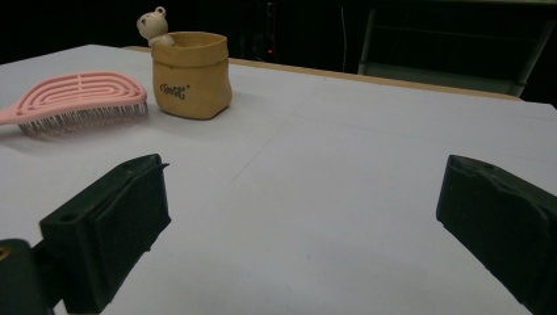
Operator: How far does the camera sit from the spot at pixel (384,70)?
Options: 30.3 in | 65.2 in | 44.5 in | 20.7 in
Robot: 65.2 in
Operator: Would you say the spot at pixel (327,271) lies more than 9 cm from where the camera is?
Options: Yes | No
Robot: Yes
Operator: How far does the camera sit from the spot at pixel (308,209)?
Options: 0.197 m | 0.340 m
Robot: 0.197 m
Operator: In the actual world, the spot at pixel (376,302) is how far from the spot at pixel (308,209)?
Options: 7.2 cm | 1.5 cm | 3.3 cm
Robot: 7.2 cm
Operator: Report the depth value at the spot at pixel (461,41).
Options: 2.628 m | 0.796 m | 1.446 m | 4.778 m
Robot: 1.446 m
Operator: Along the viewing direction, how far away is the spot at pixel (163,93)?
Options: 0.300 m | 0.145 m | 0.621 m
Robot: 0.300 m
